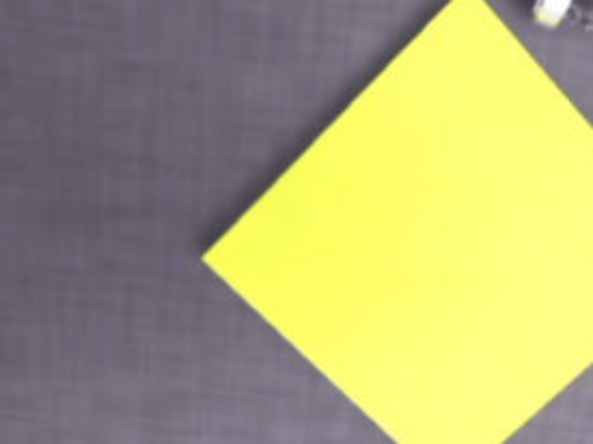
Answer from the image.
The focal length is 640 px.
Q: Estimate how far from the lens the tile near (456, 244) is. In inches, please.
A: 5.9 inches
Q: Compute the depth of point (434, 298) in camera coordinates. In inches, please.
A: 6.0 inches
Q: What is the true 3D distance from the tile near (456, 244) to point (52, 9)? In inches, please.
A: 4.1 inches
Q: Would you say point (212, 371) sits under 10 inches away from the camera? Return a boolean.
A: true
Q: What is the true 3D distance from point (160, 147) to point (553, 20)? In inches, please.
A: 3.7 inches
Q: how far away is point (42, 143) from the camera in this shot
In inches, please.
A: 6.4 inches
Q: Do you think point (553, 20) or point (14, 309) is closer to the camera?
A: point (553, 20)
